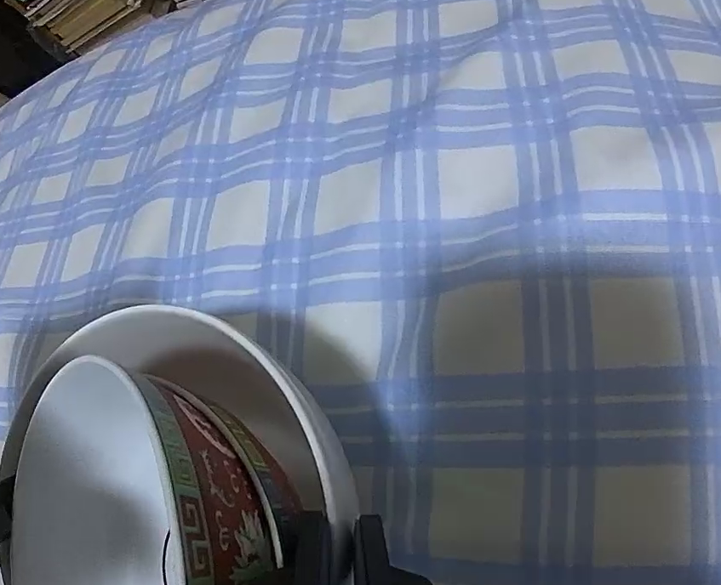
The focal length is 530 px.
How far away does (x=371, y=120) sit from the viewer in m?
0.214

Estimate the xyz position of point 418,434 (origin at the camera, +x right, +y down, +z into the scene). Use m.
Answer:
(0.018, 0.043, 0.156)

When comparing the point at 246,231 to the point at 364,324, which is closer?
the point at 364,324

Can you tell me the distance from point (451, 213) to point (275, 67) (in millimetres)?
134

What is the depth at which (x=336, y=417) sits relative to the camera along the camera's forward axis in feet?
0.551

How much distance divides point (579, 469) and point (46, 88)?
468 millimetres

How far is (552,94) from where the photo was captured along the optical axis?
0.186m

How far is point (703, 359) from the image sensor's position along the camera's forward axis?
132 millimetres

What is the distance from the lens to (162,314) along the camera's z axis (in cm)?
14.3

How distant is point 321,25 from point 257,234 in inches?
5.26

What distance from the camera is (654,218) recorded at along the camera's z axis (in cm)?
15.3

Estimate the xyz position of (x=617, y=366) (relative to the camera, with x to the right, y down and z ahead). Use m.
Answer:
(0.076, 0.019, 0.141)

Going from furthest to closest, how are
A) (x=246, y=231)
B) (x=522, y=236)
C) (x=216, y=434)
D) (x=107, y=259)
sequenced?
(x=107, y=259), (x=246, y=231), (x=522, y=236), (x=216, y=434)

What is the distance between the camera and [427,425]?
15.6 cm

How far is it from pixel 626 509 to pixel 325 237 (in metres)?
0.138

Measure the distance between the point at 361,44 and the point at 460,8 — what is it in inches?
2.10

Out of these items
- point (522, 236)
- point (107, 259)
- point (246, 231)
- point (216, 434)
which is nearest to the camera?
point (216, 434)

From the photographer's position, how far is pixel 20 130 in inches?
13.87

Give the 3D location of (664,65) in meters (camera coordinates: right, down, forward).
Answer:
(0.122, -0.099, 0.174)

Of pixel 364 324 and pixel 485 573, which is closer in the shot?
pixel 485 573

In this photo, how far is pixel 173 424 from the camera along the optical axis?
104 mm

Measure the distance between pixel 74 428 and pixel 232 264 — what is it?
91mm

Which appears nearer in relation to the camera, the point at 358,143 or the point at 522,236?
the point at 522,236
